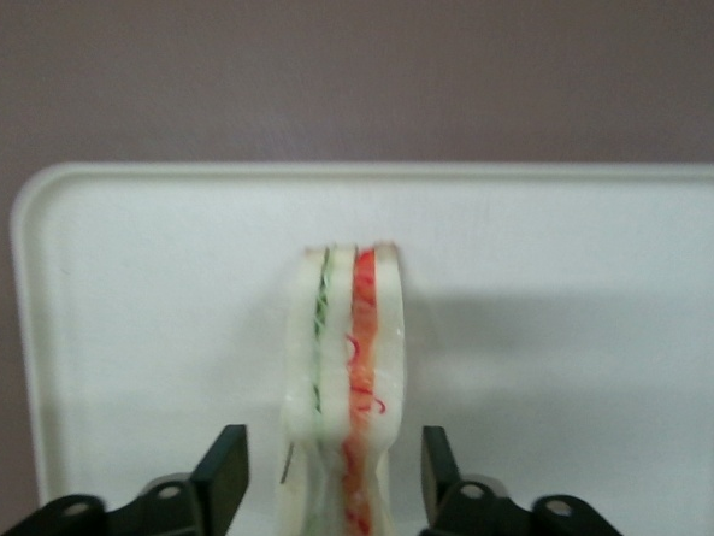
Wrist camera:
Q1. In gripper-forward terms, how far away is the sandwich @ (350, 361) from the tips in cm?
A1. 3.3 cm

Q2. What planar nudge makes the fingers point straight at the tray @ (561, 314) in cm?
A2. Right 11.1 cm, up 2.9 cm

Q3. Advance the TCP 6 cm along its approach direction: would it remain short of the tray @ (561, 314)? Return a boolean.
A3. True

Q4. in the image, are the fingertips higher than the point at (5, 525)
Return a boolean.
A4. True

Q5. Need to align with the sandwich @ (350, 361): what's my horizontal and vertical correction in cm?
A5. Right 0.4 cm, up 2.0 cm

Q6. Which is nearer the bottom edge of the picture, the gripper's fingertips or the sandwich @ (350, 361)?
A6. The gripper's fingertips

